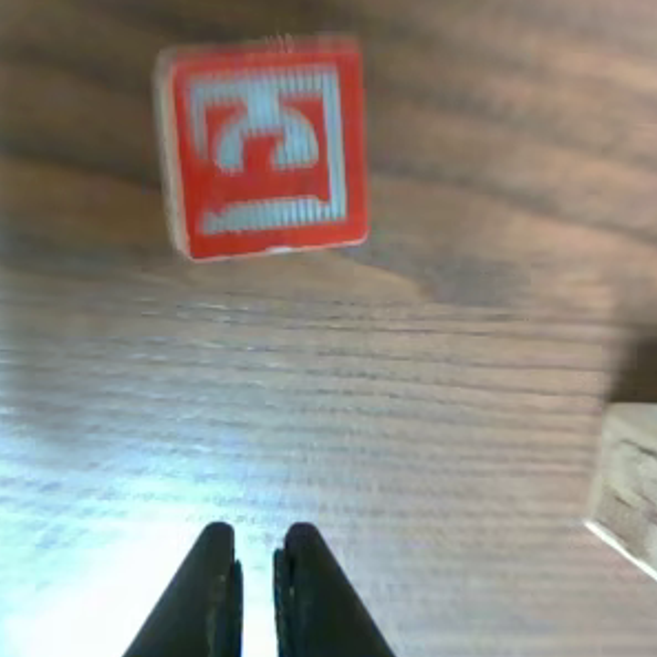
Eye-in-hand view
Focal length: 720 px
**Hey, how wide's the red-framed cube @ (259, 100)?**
I'd say 3.0 centimeters.

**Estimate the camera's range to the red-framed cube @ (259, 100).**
The camera is 10.6 centimeters from the red-framed cube @ (259, 100).

